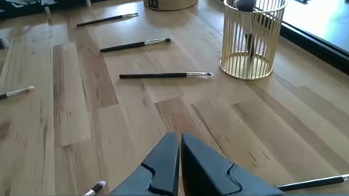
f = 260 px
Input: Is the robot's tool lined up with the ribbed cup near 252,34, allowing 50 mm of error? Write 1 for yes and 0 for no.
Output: 0
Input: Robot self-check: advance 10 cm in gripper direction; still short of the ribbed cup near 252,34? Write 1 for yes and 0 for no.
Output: 1
